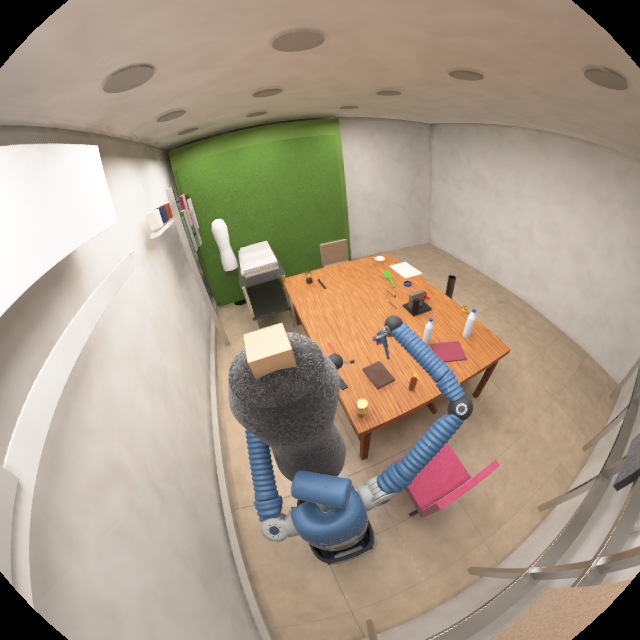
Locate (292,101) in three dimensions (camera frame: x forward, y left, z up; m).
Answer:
(2.007, 0.314, 2.499)

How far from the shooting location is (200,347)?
2.921 meters

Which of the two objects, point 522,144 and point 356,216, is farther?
point 356,216

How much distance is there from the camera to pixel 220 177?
3010 millimetres

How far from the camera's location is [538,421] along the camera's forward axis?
70.08 inches

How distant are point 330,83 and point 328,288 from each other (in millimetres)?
2255

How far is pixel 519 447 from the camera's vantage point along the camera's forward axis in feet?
5.421

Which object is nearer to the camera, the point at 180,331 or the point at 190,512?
the point at 190,512

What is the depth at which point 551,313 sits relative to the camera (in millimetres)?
2839

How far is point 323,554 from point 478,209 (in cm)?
540.2

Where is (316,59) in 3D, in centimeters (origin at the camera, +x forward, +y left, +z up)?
(95.2, 2.3, 170.8)

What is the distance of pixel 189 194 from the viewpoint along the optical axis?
9.767ft

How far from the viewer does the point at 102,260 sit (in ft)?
3.677

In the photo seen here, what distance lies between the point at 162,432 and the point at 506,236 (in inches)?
213.34

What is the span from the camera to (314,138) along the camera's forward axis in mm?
3095

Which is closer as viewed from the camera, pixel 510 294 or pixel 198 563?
pixel 198 563

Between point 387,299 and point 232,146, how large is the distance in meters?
3.163

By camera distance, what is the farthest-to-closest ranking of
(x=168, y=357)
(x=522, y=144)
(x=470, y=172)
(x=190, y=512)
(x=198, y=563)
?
(x=470, y=172), (x=522, y=144), (x=168, y=357), (x=190, y=512), (x=198, y=563)

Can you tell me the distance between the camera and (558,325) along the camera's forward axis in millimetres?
2730

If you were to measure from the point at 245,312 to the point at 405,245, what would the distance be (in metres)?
3.957

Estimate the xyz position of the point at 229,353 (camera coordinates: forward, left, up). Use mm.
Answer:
(3300, 1284, -475)

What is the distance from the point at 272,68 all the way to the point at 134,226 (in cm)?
172.4

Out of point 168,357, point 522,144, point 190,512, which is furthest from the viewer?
point 522,144
